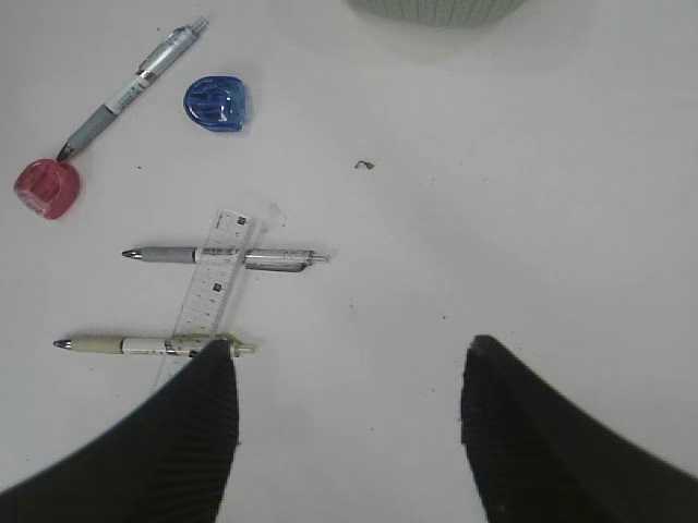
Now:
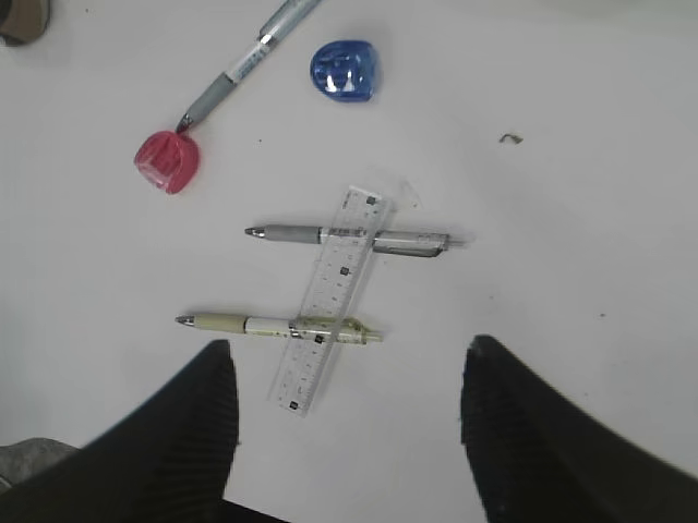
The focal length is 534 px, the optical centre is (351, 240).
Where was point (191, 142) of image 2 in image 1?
[72, 169]
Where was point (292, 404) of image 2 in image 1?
hidden
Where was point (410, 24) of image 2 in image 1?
[275, 65]
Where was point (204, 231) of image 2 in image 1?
[83, 254]
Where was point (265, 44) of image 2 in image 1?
[144, 78]
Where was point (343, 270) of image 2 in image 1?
[215, 287]
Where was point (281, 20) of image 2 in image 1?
[160, 57]
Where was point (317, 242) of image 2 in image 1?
[192, 261]
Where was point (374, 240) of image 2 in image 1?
[245, 257]
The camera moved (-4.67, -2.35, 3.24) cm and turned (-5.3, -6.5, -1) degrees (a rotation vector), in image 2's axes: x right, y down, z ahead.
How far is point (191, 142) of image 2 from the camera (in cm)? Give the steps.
Match in image 1: (72, 169)
Lens distortion: small
Corrected for the turn = (72, 169) rotated by (5.3, 6.5, 1) degrees = (143, 119)
Parallax in x = 143 − 191 = -48 px
Pixels from centre = 143 − 351 = -208 px
Depth = (focal length × move right − pixels from centre × move ahead) / parallax = (534 × (-4.67) − (-208) × 3.24) / (-48) = (-2493.78 − (-673.92)) / (-48) = -1819.86 / (-48) = 37.9 cm
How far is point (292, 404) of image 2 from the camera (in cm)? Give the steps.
Match in image 1: hidden, so can't triangulate
Depth ≈ 36.6 cm
